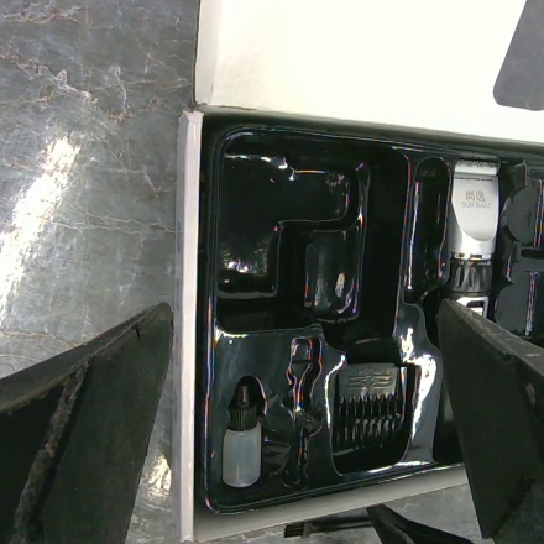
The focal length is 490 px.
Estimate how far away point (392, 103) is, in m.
0.229
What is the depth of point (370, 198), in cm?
28.9
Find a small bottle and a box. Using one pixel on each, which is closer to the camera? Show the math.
Small bottle: pixel (244, 435), depth ≈ 24.5 cm
Box: pixel (414, 47), depth ≈ 21.9 cm
Compare the depths: 21.9 < 24.5
Answer: box
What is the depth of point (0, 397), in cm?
7.9
